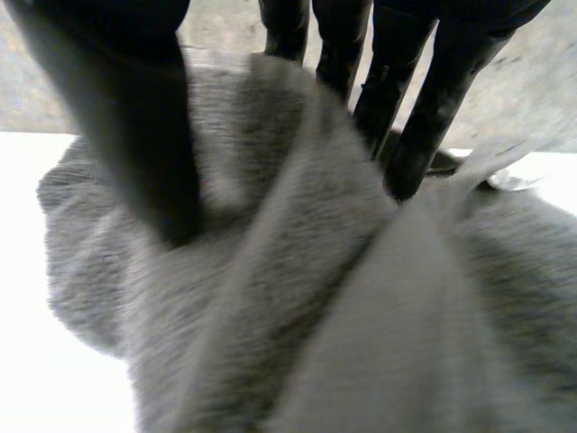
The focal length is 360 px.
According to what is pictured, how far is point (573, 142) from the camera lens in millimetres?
434

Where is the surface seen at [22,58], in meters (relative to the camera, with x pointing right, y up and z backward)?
(-0.433, 0.255, -0.578)

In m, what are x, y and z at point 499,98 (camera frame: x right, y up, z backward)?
(0.265, 0.142, -0.435)

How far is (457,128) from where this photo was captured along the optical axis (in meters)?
0.46

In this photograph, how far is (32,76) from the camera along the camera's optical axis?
586mm

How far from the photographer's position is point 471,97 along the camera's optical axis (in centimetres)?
44.3

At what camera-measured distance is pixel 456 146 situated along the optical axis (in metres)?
0.47

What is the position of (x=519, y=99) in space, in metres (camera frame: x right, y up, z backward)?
(0.287, 0.139, -0.430)

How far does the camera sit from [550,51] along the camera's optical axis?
40.6cm

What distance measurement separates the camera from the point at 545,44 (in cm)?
40.4

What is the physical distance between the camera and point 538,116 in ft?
1.42

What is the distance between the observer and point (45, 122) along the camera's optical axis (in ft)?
2.02
